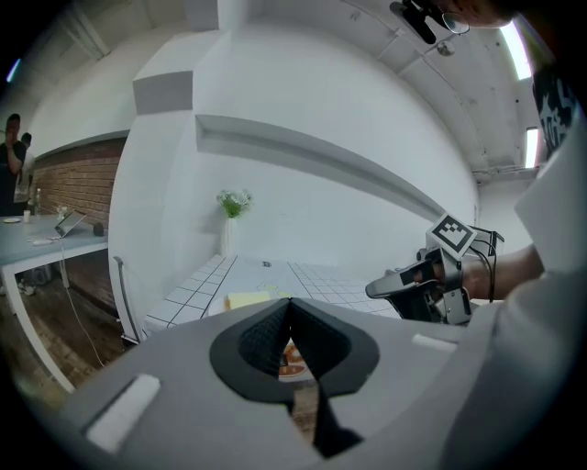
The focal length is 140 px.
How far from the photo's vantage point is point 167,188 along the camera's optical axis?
494mm

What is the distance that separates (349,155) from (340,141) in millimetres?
119

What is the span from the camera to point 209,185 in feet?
2.335

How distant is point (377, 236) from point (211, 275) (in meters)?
1.134

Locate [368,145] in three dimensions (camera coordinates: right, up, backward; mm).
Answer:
(488, 568, -743)

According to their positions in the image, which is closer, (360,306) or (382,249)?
(360,306)

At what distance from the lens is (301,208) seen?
33.36 inches

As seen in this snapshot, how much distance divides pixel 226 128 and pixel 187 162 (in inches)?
11.61

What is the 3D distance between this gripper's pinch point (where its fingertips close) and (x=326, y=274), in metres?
0.674

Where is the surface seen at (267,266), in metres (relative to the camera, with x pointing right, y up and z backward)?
(-0.130, -0.172, -0.687)

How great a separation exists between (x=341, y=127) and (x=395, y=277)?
884 millimetres

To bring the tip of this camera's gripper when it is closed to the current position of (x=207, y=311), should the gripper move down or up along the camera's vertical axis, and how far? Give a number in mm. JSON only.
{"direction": "down", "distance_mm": 122}

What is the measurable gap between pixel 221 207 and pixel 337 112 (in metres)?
0.915

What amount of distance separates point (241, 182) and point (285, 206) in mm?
297

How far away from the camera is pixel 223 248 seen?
0.693m

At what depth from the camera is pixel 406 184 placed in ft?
3.031

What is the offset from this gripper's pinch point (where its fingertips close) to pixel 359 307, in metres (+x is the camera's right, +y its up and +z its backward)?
(0.220, -0.198, -0.300)

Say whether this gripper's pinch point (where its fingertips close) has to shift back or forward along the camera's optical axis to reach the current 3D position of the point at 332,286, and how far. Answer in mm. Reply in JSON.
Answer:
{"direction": "forward", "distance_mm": 449}

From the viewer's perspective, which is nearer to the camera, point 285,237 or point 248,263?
point 248,263

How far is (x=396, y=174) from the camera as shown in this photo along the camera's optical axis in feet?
2.716

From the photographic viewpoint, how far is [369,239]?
3.258ft

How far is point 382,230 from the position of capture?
1.020 meters

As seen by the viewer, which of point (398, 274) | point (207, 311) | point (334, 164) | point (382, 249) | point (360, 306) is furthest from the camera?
point (382, 249)

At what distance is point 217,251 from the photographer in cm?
74.8

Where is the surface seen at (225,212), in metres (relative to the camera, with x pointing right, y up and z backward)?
(-0.390, 0.119, -0.748)

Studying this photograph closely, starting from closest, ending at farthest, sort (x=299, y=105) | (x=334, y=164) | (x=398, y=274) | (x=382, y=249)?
1. (x=398, y=274)
2. (x=299, y=105)
3. (x=334, y=164)
4. (x=382, y=249)

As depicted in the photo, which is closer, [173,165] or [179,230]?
[173,165]
